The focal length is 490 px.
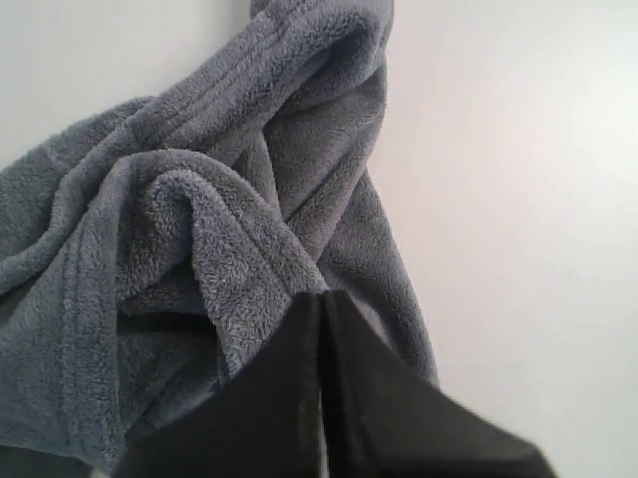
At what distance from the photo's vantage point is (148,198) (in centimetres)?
24.2

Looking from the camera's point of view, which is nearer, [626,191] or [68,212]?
[68,212]

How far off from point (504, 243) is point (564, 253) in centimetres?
3.8

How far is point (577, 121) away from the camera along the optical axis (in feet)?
1.090

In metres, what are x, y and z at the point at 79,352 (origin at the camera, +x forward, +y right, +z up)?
(0.214, -0.103, -0.059)

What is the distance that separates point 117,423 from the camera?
22.6cm

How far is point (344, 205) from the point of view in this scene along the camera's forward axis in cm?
29.0

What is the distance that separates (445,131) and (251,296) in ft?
0.581

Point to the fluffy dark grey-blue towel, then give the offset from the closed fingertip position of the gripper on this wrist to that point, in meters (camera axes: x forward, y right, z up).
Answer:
(200,220), offset (0.115, -0.057, 0.030)

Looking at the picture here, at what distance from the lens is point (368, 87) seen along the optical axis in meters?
0.290

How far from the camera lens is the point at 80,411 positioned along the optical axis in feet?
0.716

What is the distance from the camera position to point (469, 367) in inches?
11.95

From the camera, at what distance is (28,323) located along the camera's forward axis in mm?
219

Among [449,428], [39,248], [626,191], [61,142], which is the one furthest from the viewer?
[626,191]

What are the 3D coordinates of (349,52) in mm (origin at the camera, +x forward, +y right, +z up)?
(259, 17, 87)

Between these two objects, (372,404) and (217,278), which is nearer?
(372,404)

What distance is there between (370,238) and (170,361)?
132 mm

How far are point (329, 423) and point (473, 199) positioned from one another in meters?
0.251
